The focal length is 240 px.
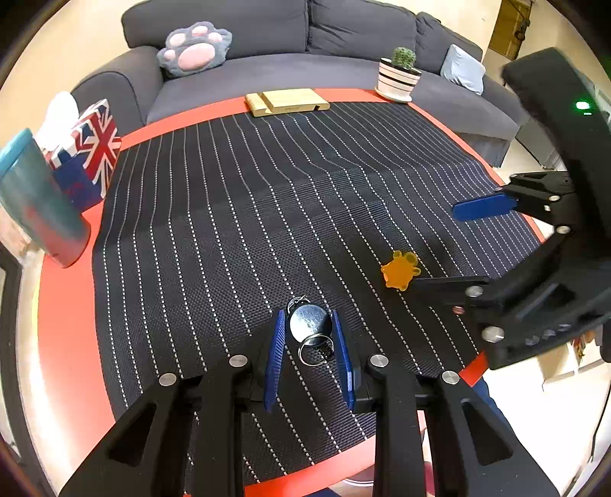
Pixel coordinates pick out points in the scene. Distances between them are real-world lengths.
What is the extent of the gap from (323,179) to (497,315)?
0.196 metres

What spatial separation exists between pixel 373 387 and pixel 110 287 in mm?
221

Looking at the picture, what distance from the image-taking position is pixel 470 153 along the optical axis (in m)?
0.340

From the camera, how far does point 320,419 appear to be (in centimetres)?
13.0

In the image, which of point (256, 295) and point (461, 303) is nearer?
point (461, 303)

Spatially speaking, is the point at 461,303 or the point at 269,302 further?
the point at 269,302

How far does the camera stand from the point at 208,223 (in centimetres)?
19.4

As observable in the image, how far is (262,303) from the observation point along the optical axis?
169 mm

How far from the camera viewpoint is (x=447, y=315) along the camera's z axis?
6.85 inches

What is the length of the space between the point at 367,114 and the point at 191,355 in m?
0.428

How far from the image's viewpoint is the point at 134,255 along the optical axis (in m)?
0.172

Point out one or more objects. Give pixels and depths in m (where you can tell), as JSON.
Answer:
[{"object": "Union Jack tissue box", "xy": [91, 152]}, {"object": "striped black mat", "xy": [248, 229], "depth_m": 0.197}, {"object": "potted cactus", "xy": [399, 78], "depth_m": 0.351}, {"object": "wooden stand", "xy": [286, 101], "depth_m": 0.316}, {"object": "grey sofa", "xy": [267, 34]}, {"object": "round metal disc", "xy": [309, 323], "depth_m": 0.118}]

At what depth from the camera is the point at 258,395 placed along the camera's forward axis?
2.59 inches

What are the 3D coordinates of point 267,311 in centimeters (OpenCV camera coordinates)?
(-2.9, 3.8, 16.6)

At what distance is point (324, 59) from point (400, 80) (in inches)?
22.65

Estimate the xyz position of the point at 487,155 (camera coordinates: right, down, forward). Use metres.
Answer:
(1.166, -0.674, 1.090)

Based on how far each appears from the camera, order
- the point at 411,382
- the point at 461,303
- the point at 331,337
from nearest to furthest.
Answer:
the point at 411,382 < the point at 461,303 < the point at 331,337

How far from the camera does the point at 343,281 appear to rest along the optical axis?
184mm
